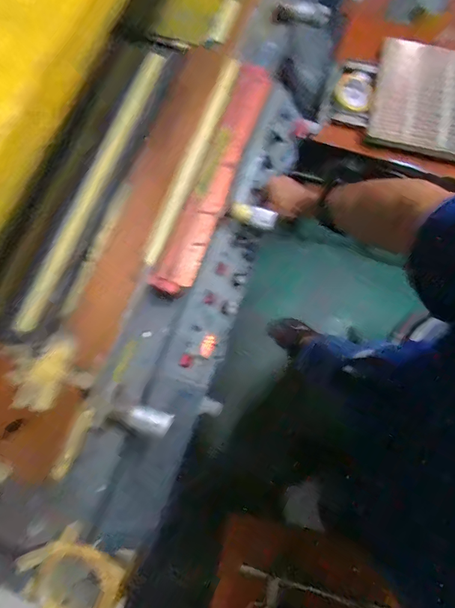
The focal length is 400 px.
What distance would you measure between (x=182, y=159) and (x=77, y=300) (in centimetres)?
26.0

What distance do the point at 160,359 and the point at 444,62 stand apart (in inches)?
37.60

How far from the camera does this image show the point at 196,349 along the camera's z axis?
0.71 meters

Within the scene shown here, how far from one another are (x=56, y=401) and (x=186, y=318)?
247mm

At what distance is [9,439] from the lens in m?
0.52

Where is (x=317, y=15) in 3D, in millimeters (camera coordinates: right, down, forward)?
(157, -506, 671)

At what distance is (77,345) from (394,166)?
2.870ft

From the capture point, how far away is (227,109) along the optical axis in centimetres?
59.3

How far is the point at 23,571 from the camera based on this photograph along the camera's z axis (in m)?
0.54

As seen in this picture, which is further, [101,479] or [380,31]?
[380,31]

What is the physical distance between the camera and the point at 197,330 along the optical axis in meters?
0.70

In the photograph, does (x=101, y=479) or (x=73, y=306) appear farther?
(x=101, y=479)

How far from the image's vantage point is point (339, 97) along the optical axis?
0.97 metres

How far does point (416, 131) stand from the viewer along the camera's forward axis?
96.4cm

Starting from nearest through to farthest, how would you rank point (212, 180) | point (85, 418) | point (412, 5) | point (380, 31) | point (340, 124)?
point (85, 418) < point (212, 180) < point (340, 124) < point (412, 5) < point (380, 31)

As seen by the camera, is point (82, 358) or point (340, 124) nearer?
point (82, 358)

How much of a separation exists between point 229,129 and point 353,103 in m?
0.54

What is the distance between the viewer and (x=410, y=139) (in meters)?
0.98

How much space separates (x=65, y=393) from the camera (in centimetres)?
50.6

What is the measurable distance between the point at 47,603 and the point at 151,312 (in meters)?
0.40

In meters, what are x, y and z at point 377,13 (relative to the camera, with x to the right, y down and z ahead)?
(0.487, -0.945, 1.237)

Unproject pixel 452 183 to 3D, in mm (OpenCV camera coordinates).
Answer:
(573, -305, 974)

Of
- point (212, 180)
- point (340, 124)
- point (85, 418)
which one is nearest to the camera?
point (85, 418)
